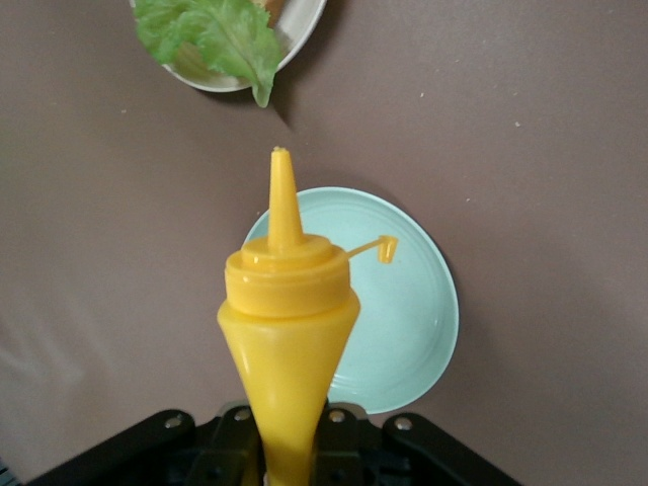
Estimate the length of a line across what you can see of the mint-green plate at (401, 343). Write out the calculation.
Real size ~ 17.6 cm
Edges: (369, 193), (402, 406)
Size in the image = sqrt((402 - 369)**2 + (406 - 193)**2) = 216 px
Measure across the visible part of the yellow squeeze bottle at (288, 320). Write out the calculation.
Real size ~ 3.7 cm
Edges: (227, 298), (345, 342)
Size in the image = sqrt((345 - 227)**2 + (342 - 298)**2) = 126 px
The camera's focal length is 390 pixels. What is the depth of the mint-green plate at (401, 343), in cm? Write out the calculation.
Distance = focal length * real size / size in the image = 390 * 17.6 / 216 = 31.8 cm
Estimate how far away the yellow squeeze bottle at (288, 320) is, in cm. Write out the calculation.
Distance = focal length * real size / size in the image = 390 * 3.7 / 126 = 11.5 cm
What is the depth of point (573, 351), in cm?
28.4
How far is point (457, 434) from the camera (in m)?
0.334
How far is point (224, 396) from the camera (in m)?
0.437
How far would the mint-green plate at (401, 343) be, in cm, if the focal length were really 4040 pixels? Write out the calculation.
Distance = focal length * real size / size in the image = 4040 * 17.6 / 216 = 329.2 cm
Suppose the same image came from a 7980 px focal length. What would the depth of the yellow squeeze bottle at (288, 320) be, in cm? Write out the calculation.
Distance = focal length * real size / size in the image = 7980 * 3.7 / 126 = 234.3 cm
